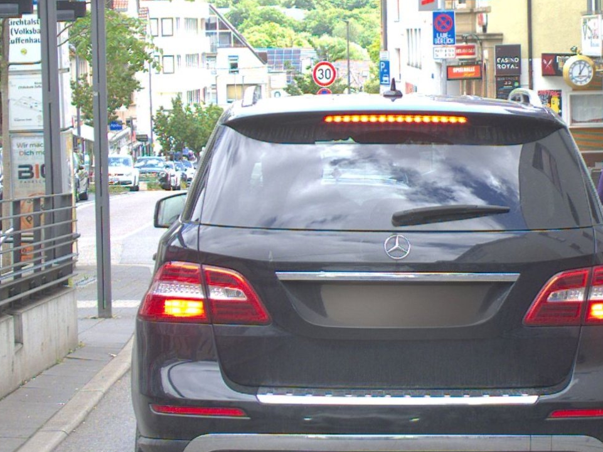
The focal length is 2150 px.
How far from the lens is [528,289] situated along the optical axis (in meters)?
7.42

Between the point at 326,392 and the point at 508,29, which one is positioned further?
the point at 508,29

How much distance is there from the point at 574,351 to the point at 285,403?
1007mm

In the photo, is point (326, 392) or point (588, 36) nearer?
point (326, 392)

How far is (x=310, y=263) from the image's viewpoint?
7.36 meters

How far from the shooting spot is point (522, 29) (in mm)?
56691

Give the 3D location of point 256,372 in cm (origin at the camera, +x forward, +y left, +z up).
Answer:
(740, 16, -50)

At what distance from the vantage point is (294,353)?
7376mm

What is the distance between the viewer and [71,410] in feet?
41.5

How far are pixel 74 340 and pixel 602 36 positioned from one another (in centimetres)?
4290

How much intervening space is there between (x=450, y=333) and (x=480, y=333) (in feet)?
0.35

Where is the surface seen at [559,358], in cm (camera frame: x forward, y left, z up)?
(738, -89, -45)

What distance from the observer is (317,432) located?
7.30 meters

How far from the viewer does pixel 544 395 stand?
24.3 feet

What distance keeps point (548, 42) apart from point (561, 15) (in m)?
0.81

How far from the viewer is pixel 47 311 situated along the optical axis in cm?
1405

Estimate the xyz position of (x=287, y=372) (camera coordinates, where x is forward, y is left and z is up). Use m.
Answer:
(7.34, 0.05, -0.49)

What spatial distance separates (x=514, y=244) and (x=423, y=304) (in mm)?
377

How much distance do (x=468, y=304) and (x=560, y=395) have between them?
0.44m

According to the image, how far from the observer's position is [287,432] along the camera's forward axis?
728 centimetres
